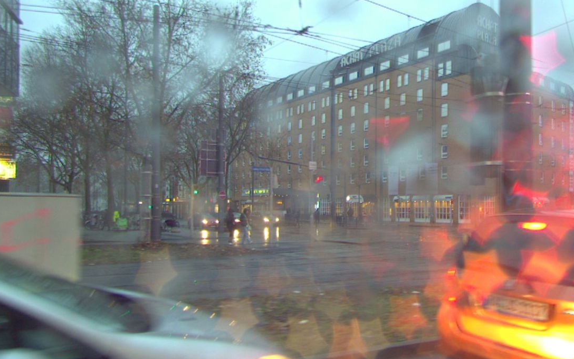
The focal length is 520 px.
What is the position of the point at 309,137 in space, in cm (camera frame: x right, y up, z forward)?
(96, 173, 2231)

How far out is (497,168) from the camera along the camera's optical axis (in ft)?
23.3

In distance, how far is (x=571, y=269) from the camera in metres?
3.67

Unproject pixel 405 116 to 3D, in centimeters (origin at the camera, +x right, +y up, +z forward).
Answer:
(1772, 894, 7767)

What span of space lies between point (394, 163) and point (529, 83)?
67358mm

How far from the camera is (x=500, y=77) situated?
23.5 feet

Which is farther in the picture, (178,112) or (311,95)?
(178,112)

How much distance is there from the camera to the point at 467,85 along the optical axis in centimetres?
736

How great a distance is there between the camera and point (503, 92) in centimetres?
733

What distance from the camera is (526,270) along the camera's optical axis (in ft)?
11.7

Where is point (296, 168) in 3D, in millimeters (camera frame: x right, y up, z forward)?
(398, 464, 22335)

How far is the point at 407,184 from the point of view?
71.2 meters

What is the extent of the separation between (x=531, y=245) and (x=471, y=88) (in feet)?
12.6

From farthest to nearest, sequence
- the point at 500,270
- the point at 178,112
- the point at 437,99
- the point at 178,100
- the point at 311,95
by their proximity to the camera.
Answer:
the point at 437,99
the point at 178,112
the point at 178,100
the point at 311,95
the point at 500,270

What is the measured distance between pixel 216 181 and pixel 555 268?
36587 mm

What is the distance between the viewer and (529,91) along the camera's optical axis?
7.24 m

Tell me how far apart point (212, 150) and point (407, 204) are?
44856mm

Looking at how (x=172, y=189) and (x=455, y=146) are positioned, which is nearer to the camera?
(x=455, y=146)

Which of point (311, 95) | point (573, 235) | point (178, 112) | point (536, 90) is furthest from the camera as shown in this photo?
point (178, 112)

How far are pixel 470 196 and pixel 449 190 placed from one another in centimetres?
36

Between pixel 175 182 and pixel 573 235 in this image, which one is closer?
pixel 573 235

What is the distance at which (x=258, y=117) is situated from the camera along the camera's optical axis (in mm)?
64672

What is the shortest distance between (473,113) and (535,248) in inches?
149
